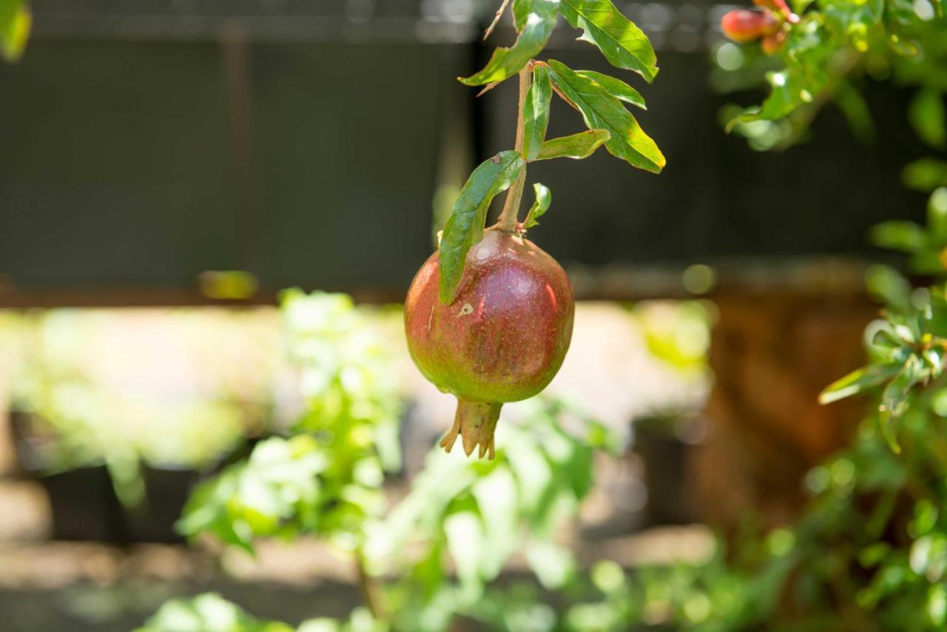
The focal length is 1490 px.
### Is the blurred plant pot at [66, 487] out past 5 metres from the camera? True or false?
False.

### Which is the closer of the two, the point at [703, 37] or the green leaf at [473, 215]?
Comparing how far the point at [703, 37] and the green leaf at [473, 215] are from the camera, the nearer is the green leaf at [473, 215].

### So how far away from us is the fruit stem at [520, 182] in this picture? No need to be exact.
Relative to the camera, the fruit stem at [520, 182] sits at a depth of 0.56 metres.

